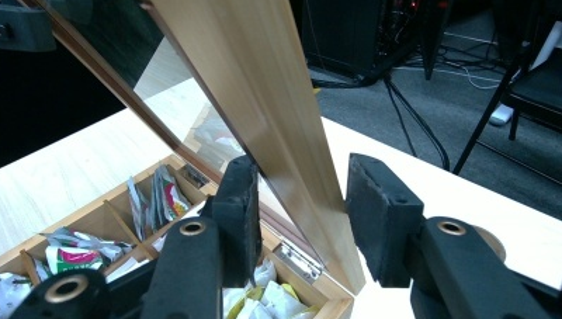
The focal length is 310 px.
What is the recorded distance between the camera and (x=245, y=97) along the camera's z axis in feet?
0.206

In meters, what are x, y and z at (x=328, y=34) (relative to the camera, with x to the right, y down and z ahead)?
(0.251, -0.669, 1.625)

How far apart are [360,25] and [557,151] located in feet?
3.323

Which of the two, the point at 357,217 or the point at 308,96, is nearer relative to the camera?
the point at 308,96

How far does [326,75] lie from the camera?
1801 mm

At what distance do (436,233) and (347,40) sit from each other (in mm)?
1689

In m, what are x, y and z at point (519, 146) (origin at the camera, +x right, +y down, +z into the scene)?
(1.027, -0.055, 1.321)

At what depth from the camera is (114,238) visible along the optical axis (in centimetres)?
29.7

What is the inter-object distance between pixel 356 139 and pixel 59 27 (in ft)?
1.172

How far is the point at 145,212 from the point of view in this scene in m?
0.280

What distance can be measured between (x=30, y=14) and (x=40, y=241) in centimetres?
18.3

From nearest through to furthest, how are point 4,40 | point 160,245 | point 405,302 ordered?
point 4,40 → point 160,245 → point 405,302

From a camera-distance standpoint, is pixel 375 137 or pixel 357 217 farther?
pixel 375 137

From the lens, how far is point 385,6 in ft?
5.317

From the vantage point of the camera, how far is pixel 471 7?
1850 mm

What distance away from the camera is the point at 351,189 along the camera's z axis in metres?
0.098

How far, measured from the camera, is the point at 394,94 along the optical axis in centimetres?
166.9

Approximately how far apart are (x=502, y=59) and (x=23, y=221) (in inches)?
89.93

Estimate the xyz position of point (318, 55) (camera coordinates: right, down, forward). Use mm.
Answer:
(212, -593, 1734)

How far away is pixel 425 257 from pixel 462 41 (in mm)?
2360

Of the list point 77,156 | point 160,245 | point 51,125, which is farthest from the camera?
point 51,125

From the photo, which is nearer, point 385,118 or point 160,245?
point 160,245

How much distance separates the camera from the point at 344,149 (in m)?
0.427
